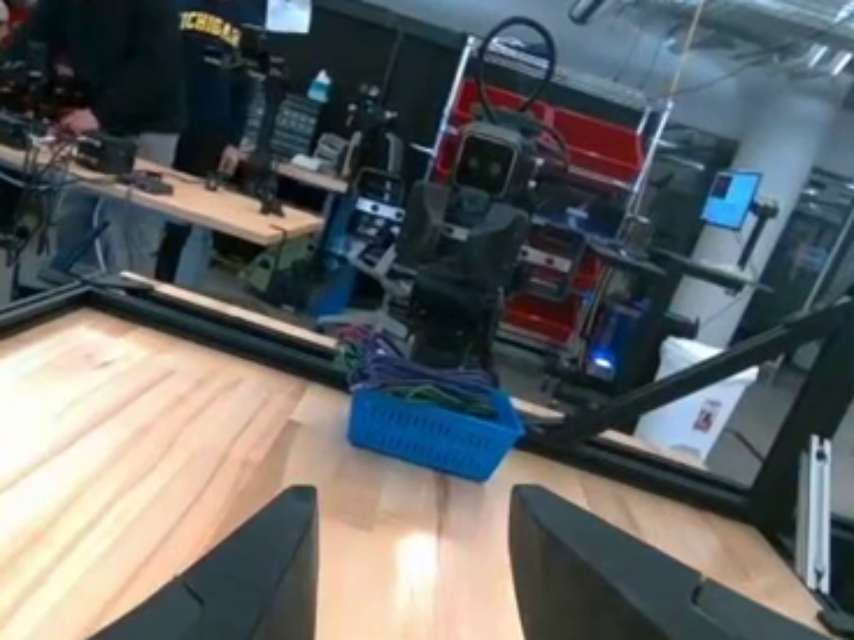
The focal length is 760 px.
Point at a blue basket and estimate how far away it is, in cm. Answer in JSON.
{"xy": [454, 443], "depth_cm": 62.8}
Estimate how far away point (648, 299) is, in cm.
387.8
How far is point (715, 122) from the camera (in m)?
4.470
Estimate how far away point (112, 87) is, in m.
2.278
